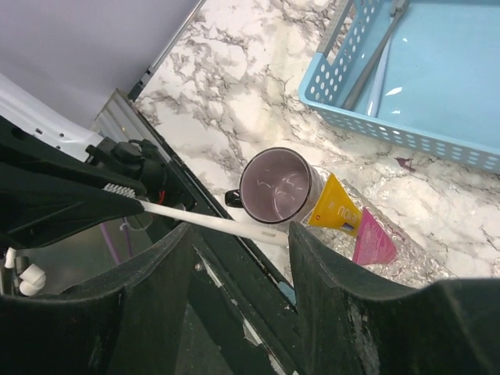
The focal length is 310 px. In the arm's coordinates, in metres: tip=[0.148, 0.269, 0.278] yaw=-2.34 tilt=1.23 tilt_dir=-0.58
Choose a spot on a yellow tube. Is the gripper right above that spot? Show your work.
Yellow tube: pixel (336, 212)
Going straight down, the gripper lands at: (355, 264)
Error right in the picture ≈ 0.014 m (measured parallel to the ground, though from here the point appears left of the landing spot)
Error up in the picture ≈ 0.036 m
Picture right, in the arm's axes = (cos(yaw), sin(yaw)) = (cos(-2.34), sin(-2.34)) = (-0.696, -0.718)
Picture up, in the arm's axes = (-sin(yaw), cos(yaw)) = (0.718, -0.696)
Move = error right · picture right + error up · picture up = 0.014 · (-0.696, -0.718) + 0.036 · (0.718, -0.696) = (0.016, -0.035) m
Goal = tip + move = (0.148, 0.269) + (0.016, -0.035) = (0.164, 0.234) m
Distance to move = √(0.016² + (-0.035)²) = 0.038 m
Lined up (within 0.02 m)? 0.038 ≥ 0.02, so no
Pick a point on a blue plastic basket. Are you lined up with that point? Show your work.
Blue plastic basket: pixel (440, 109)
Going straight down, the gripper lands at: (355, 264)
Error right in the picture ≈ 0.121 m
Error up in the picture ≈ 0.170 m
Picture right, in the arm's axes = (cos(yaw), sin(yaw)) = (cos(-2.34), sin(-2.34)) = (-0.696, -0.718)
Picture up, in the arm's axes = (-sin(yaw), cos(yaw)) = (0.718, -0.696)
Move = error right · picture right + error up · picture up = 0.121 · (-0.696, -0.718) + 0.170 · (0.718, -0.696) = (0.038, -0.205) m
Goal = tip + move = (0.148, 0.269) + (0.038, -0.205) = (0.186, 0.064) m
Distance to move = √(0.038² + (-0.205)²) = 0.208 m
Lined up (within 0.02 m)? 0.208 ≥ 0.02, so no
